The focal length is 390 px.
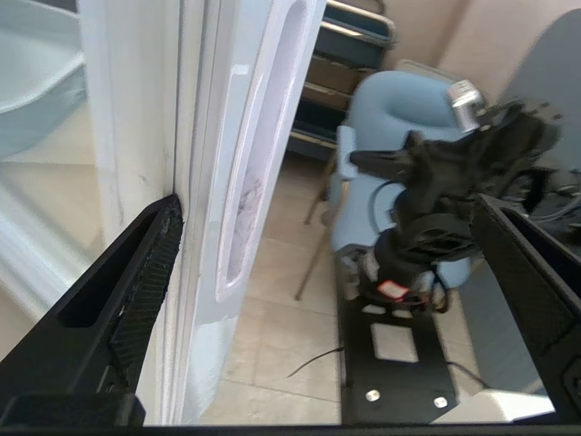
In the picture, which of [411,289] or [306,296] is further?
[306,296]

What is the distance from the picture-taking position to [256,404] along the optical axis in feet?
4.242

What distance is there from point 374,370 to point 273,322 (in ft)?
3.493

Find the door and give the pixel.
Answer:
[197,151]

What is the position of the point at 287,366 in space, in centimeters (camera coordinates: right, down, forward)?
(-1.2, 53.5, 142.3)

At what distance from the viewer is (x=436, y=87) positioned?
1.490 meters

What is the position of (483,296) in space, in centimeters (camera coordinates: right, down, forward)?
(84.3, 34.1, 171.3)

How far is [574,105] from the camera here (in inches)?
55.41

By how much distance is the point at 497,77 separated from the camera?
189.4 centimetres

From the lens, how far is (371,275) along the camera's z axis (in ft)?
1.927

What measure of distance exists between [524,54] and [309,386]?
1733 millimetres

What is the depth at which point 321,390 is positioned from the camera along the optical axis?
1402 millimetres

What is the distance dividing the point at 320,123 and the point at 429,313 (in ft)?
5.303

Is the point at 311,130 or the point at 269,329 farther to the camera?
the point at 311,130

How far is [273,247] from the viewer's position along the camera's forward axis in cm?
182.7

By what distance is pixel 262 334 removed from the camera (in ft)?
4.876

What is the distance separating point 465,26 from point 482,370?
151.8 centimetres

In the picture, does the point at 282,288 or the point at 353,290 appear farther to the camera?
the point at 282,288
